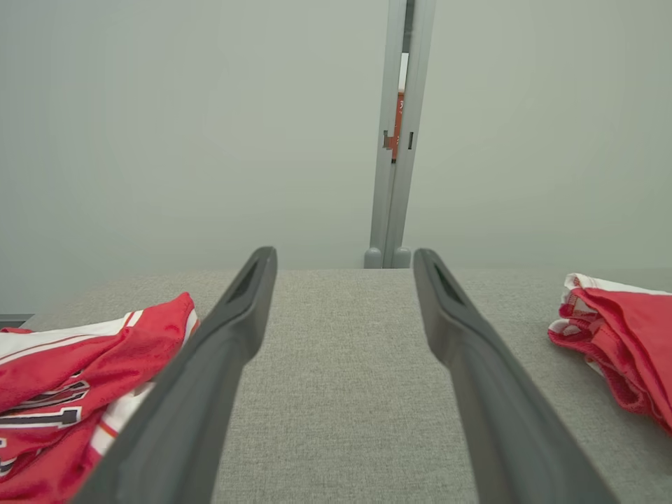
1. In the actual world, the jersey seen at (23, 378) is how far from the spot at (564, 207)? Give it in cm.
92.3
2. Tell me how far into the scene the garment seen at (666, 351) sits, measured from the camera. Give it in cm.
24.1
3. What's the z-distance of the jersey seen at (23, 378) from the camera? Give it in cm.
20.0
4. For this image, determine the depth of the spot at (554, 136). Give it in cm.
69.1
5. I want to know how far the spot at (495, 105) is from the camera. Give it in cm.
65.6
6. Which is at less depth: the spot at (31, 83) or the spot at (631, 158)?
spot at (31, 83)
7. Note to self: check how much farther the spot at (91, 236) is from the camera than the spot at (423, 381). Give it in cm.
42.8
